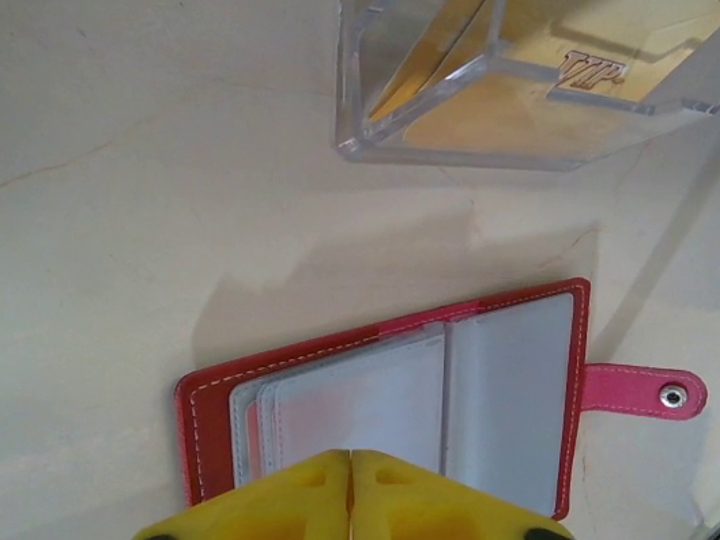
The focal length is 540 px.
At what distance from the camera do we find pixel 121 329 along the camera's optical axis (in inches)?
4.37

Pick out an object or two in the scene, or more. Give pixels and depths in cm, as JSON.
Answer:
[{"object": "card holder", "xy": [505, 388], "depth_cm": 18.4}]

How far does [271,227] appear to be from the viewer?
0.421 ft

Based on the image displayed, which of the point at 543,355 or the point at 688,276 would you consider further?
the point at 688,276

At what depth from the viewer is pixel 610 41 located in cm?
13.4

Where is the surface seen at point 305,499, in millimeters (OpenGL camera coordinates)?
(-7, -31, -72)

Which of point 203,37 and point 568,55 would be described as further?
point 568,55

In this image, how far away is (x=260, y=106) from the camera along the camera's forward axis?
4.76 inches

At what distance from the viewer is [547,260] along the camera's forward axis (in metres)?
0.198

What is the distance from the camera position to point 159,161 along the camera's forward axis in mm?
110

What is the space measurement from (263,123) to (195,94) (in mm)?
17

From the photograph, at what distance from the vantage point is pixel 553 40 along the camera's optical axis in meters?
0.125

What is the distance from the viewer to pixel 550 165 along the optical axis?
0.186 meters

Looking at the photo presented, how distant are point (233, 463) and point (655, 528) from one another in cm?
29.5

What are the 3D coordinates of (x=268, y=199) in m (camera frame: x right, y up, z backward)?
(-0.022, 0.017, -0.126)

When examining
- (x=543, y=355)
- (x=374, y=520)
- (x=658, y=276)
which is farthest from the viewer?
(x=658, y=276)

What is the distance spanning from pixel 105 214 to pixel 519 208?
13.1 cm

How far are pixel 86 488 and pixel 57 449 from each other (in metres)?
0.012
